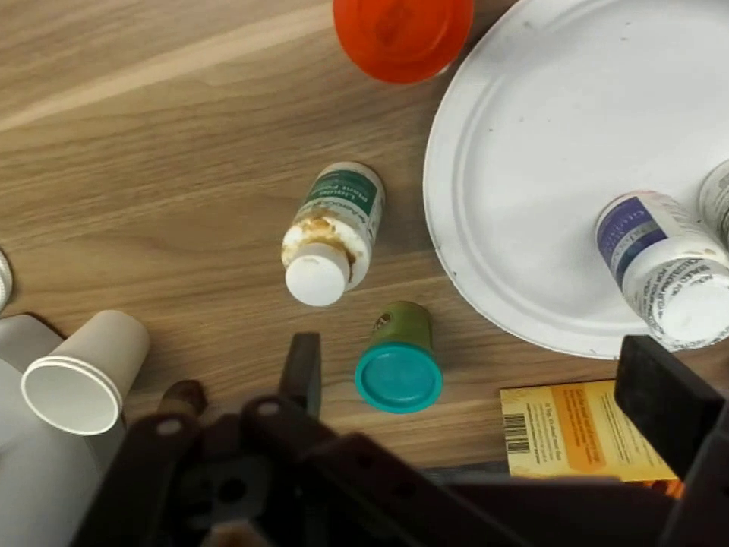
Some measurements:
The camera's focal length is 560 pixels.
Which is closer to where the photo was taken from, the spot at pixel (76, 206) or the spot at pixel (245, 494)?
the spot at pixel (245, 494)

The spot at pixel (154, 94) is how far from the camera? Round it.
approx. 31cm

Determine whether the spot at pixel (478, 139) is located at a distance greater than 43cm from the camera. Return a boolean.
false

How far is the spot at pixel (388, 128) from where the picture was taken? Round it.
approx. 30cm

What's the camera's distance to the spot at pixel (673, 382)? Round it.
approx. 13cm

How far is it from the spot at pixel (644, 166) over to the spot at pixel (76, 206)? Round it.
approx. 33cm

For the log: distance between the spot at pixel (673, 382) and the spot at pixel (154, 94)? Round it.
approx. 29cm

